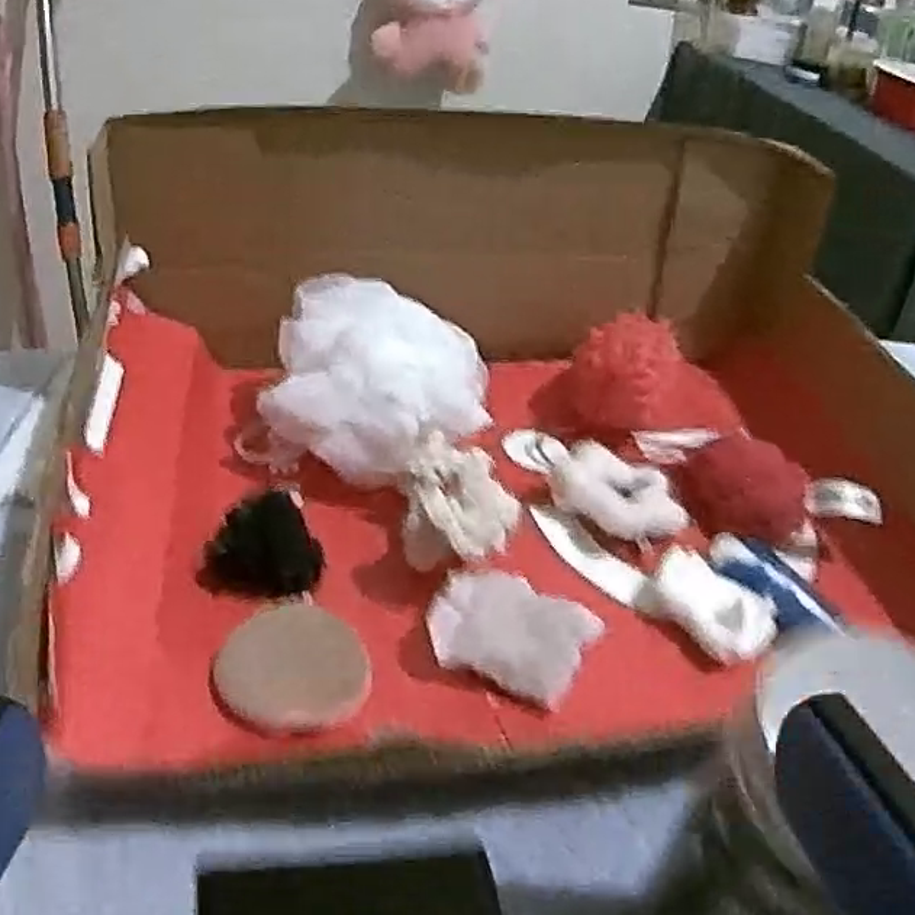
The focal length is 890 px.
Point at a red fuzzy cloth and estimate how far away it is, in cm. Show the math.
Pixel: (625, 380)
Edge pixels: (644, 315), (654, 429)
Span in the image = √((654 − 644)² + (429 − 315)²) = 114 px
Physical span ≈ 5.4 cm
Depth = focal length × physical span / span in the image = 890 × 5.4 / 114 = 42.2 cm
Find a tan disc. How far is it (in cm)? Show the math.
Pixel: (296, 669)
Edge pixels: (214, 689), (365, 651)
Span in the image = √((365 − 214)² + (689 − 651)²) = 156 px
Physical span ≈ 5.3 cm
Depth = focal length × physical span / span in the image = 890 × 5.3 / 156 = 30.2 cm
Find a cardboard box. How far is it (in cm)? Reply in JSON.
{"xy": [537, 229], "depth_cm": 43.4}
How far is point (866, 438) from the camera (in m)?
0.387
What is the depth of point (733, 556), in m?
0.336
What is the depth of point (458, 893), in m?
0.180
